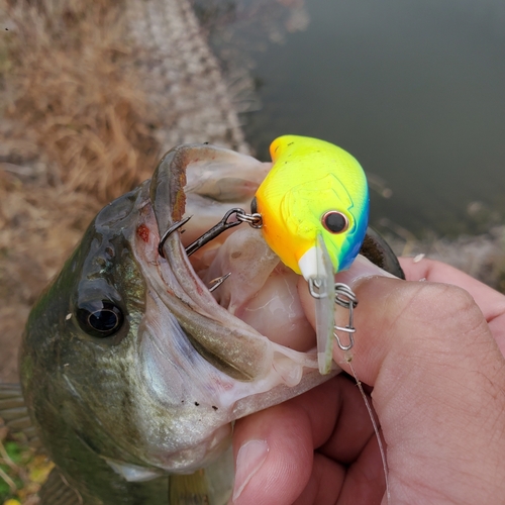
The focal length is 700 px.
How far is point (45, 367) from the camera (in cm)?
25.0
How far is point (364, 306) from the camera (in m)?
0.20
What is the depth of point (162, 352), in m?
0.22
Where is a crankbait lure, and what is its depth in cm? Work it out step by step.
Position in the image: (316, 222)
Opposite edges: (302, 137), (328, 370)
Size in the image = √((328 − 302)² + (370 − 137)²) = 234 px
Physical size ≈ 6.4 cm
Depth = focal length × physical size / size in the image = 700 × 6.4 / 234 = 19.1 cm
